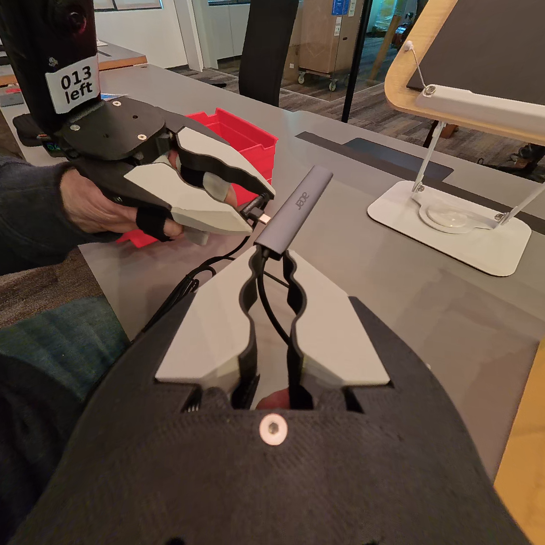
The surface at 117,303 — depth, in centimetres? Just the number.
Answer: 30.3
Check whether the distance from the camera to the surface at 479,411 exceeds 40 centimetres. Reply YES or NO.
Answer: NO
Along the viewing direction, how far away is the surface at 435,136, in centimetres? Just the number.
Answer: 32.8
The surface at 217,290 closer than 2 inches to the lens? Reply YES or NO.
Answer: NO
